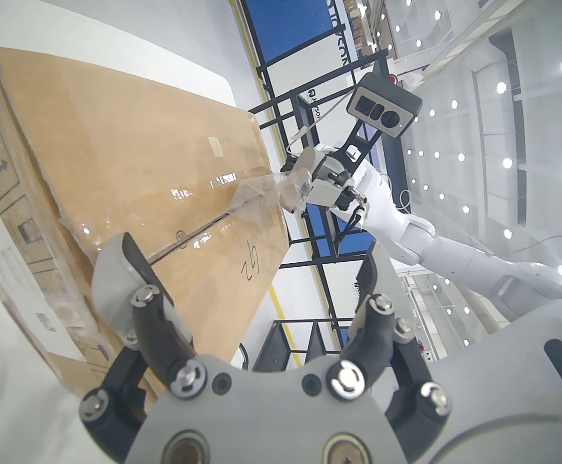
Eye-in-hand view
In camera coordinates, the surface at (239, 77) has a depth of 7.0 feet.
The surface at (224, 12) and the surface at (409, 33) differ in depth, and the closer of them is the surface at (224, 12).
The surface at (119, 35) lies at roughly 1.0 feet from the camera.
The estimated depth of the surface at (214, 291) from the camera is 0.6 feet.
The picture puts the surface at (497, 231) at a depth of 12.6 feet.
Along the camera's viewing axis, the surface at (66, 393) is 0.6 feet out.
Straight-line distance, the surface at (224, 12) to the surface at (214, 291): 10.2 feet.
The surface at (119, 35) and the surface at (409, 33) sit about 19.0 feet from each other.
